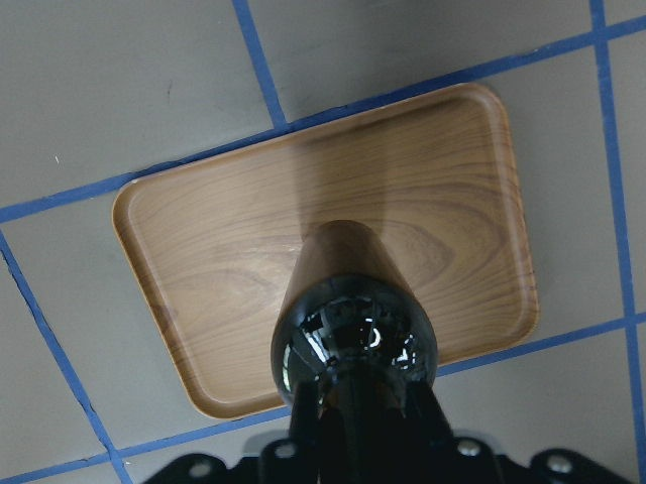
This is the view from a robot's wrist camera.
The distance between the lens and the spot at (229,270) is 15.1 in.
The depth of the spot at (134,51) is 13.0 in.
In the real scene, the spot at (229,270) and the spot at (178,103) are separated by 5.3 in, point to point.
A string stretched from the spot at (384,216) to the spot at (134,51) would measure 8.6 in.
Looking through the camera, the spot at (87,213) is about 14.4 in away.
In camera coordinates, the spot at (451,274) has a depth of 15.4 in.
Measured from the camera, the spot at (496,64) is 13.4 in away.
